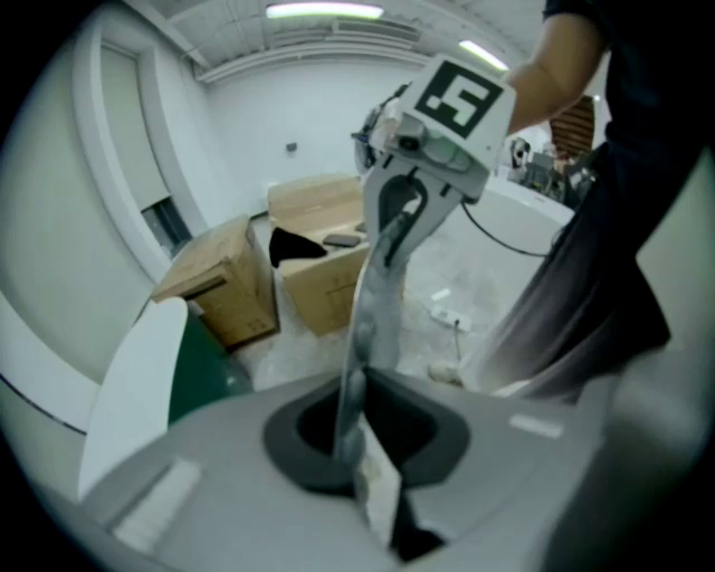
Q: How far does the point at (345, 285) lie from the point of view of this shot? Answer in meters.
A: Around 0.712 m.
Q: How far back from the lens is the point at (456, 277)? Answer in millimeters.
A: Around 1106 mm.
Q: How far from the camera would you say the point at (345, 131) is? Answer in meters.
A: Around 2.246 m.
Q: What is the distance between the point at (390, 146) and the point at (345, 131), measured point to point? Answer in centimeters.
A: Around 326.2 cm.
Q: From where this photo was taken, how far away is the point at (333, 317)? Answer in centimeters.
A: Around 82.1 cm.
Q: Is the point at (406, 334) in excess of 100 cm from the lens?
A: No.
